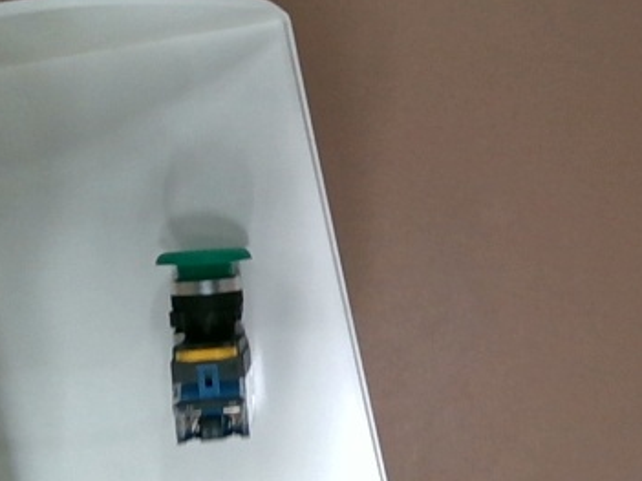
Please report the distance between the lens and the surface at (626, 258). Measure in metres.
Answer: ~0.390 m
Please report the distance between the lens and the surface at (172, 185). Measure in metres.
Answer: ~0.317 m
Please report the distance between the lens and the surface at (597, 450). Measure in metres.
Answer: ~0.392 m
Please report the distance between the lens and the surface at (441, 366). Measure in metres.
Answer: ~0.392 m
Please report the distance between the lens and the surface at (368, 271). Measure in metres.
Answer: ~0.392 m
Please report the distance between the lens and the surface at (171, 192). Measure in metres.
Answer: ~0.317 m
